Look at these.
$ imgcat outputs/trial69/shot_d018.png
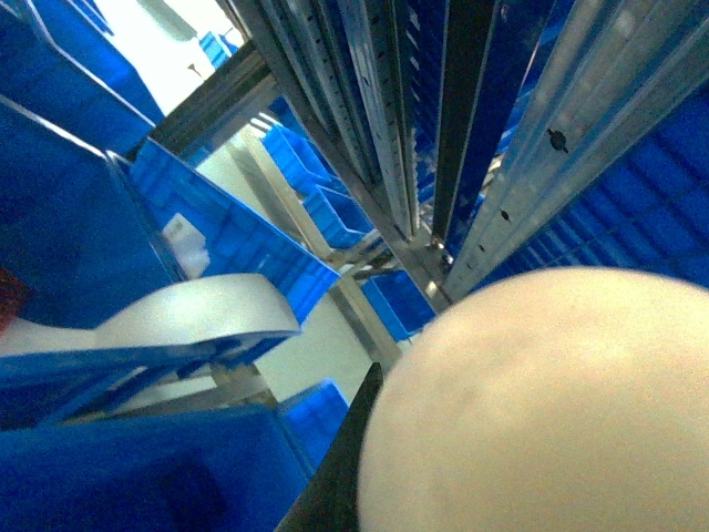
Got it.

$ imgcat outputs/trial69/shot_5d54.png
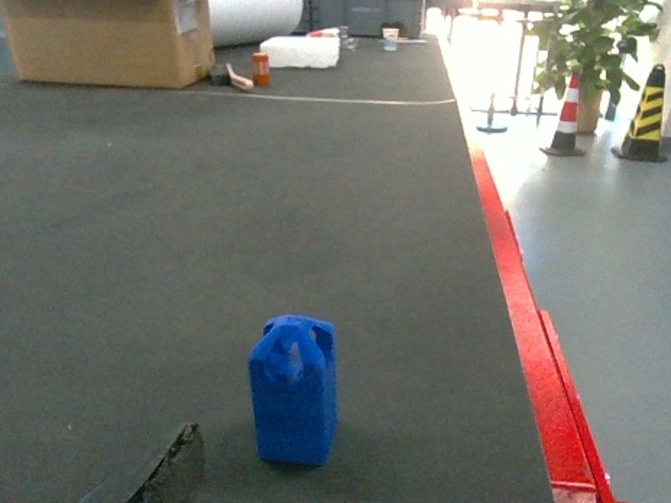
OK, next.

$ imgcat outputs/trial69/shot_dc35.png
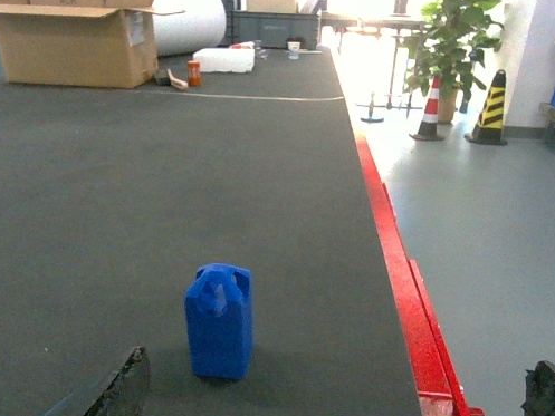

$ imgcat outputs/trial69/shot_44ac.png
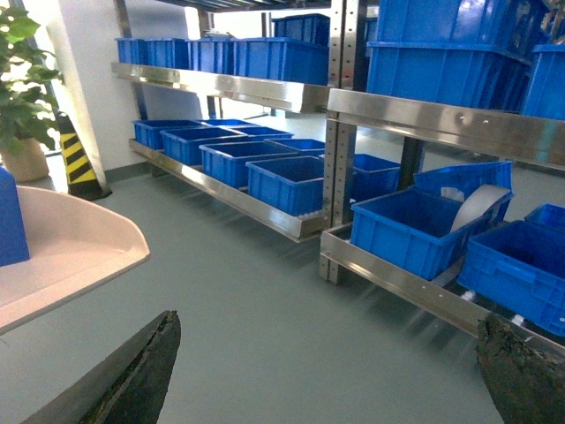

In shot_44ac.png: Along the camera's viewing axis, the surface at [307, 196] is 162.5 centimeters out.
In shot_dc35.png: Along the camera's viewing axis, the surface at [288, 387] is 35.1 centimeters out.
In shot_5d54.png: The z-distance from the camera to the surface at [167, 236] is 70.6 centimeters.
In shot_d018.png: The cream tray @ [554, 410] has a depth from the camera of 6.3 centimeters.
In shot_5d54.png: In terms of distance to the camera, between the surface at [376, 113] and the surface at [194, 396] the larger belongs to the surface at [376, 113].
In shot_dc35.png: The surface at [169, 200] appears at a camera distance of 70.2 centimeters.
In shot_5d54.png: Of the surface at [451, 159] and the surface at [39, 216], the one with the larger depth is the surface at [451, 159].
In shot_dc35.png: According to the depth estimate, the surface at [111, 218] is 64.0 centimeters from the camera.
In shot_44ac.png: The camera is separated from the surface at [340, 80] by 127.1 centimeters.
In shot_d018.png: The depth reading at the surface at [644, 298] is 7.2 centimeters.
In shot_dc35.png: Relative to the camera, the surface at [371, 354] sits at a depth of 38.8 centimeters.
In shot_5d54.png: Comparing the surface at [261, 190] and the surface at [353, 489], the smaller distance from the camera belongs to the surface at [353, 489].
